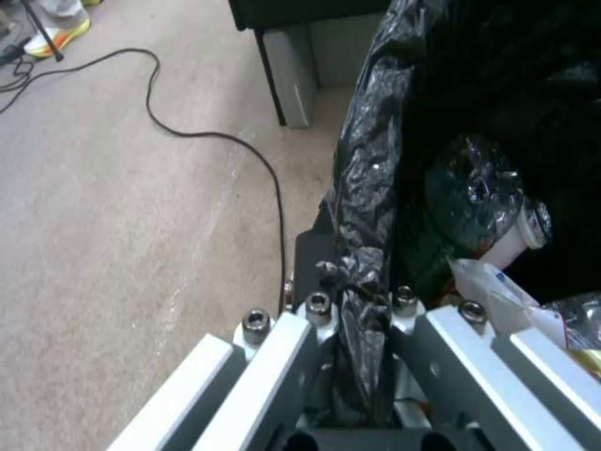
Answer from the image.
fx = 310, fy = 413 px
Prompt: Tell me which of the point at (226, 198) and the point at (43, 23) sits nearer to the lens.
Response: the point at (226, 198)

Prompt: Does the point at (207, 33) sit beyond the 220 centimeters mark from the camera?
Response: no

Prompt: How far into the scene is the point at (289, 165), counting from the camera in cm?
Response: 61.5 centimeters

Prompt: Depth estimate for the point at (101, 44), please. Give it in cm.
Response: 117.7 centimeters

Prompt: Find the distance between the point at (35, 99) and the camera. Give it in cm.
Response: 105.3 centimeters

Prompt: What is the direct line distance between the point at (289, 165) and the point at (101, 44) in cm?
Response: 104.1 centimeters

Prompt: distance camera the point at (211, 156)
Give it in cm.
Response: 68.7 centimeters

